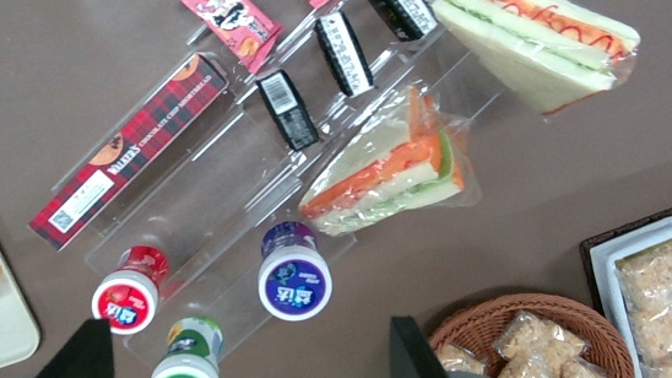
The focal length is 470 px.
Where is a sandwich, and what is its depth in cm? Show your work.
Position in the image: (553, 50)
Edges: (433, 3), (617, 83)
Apparent size = √((617 − 433)² + (83 − 3)²) = 201 px
Physical size ≈ 14.6 cm
Depth = focal length × physical size / apparent size = 470 × 14.6 / 201 = 34.1 cm
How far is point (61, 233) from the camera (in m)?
0.46
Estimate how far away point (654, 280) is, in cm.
54.0
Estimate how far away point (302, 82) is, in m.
0.54
